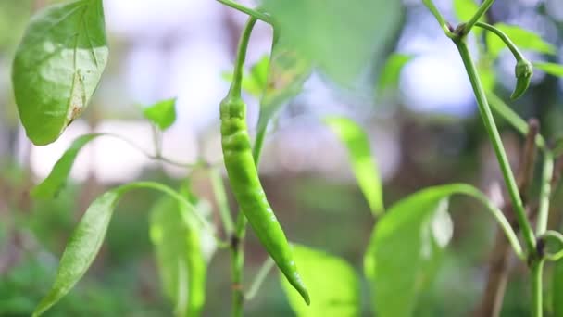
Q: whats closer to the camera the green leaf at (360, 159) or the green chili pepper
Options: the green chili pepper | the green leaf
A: the green chili pepper
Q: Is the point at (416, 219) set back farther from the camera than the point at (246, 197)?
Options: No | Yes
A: Yes
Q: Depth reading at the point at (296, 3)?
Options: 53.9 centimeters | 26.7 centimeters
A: 26.7 centimeters
